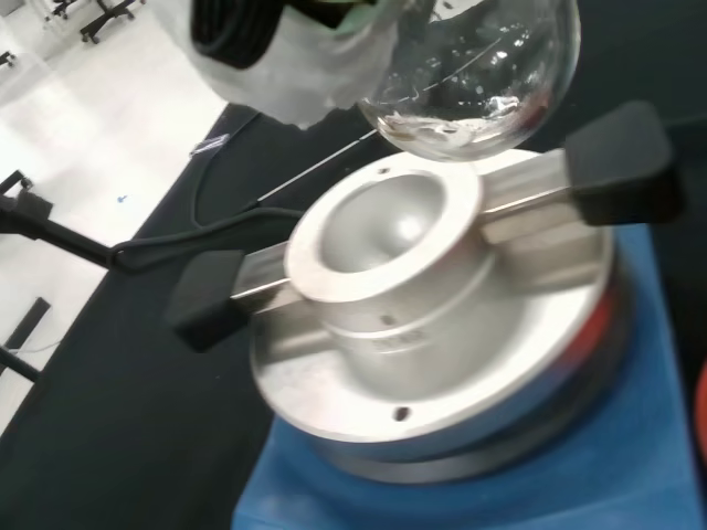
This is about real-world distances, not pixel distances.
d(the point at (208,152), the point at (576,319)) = 55.9 cm
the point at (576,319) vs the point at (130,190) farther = The point at (130,190)
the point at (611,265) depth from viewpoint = 21.3 cm
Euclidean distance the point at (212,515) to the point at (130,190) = 292.1 cm
